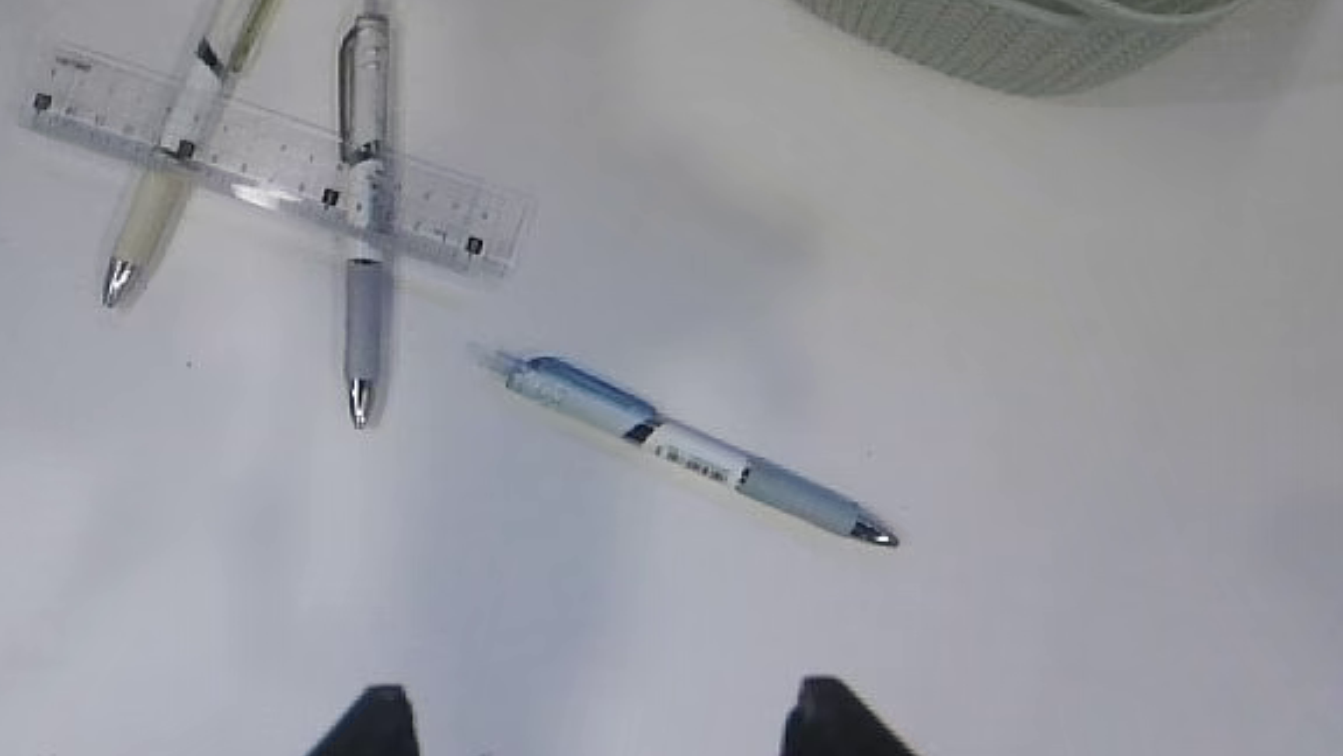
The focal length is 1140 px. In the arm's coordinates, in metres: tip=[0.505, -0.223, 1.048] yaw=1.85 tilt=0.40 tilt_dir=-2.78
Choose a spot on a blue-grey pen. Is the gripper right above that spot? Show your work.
Blue-grey pen: at (563, 388)
Going straight down, the gripper lands at: (602, 525)
Error right in the picture ≈ -0.012 m
Error up in the picture ≈ 0.045 m
Picture right, in the arm's axes = (cos(yaw), sin(yaw)) = (cos(1.85), sin(1.85)) = (-0.276, 0.961)
Picture up, in the arm's axes = (-sin(yaw), cos(yaw)) = (-0.961, -0.276)
Move = error right · picture right + error up · picture up = -0.012 · (-0.276, 0.961) + 0.045 · (-0.961, -0.276) = (-0.040, -0.024) m
Target = tip + move = (0.505, -0.223) + (-0.040, -0.024) = (0.465, -0.247) m
Length of the move = √((-0.040)² + (-0.024)²) = 0.047 m
Lined up (within 0.02 m)? 0.047 ≥ 0.02, so no
